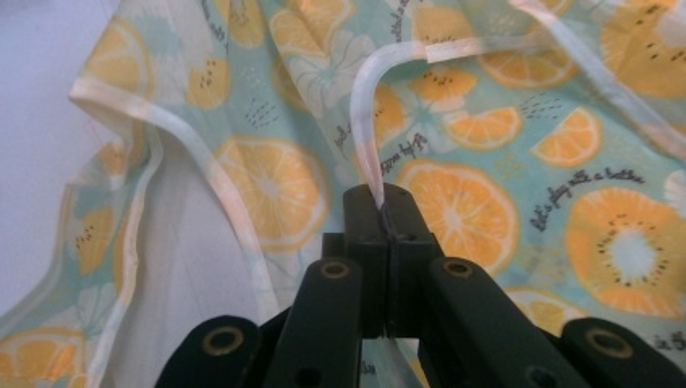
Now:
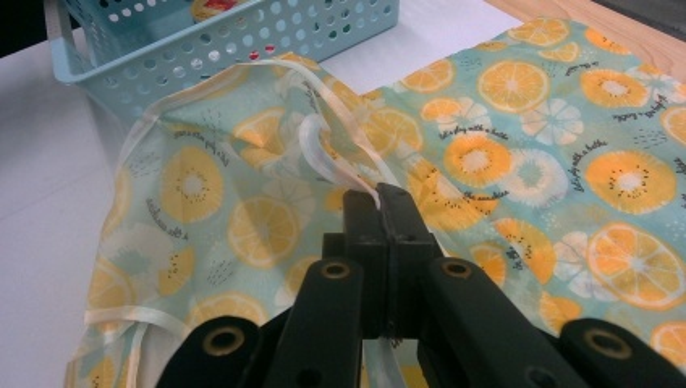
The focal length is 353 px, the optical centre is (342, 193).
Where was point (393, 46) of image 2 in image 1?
out of view
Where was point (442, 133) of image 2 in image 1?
out of view
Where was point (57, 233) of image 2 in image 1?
[32, 55]
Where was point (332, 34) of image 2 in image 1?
out of view
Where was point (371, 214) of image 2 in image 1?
on the gripper
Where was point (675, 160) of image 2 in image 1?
out of view
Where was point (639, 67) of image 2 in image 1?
out of view
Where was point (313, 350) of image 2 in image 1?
on the gripper
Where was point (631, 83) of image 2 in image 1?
out of view
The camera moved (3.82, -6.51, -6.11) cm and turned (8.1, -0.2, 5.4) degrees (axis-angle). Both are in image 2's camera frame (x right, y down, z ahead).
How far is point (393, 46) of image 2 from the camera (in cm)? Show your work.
Same point in image 1: out of view, so can't triangulate
Depth by eye ≈ 33.5 cm
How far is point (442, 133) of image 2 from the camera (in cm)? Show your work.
Same point in image 1: out of view, so can't triangulate
Depth by eye ≈ 26.9 cm
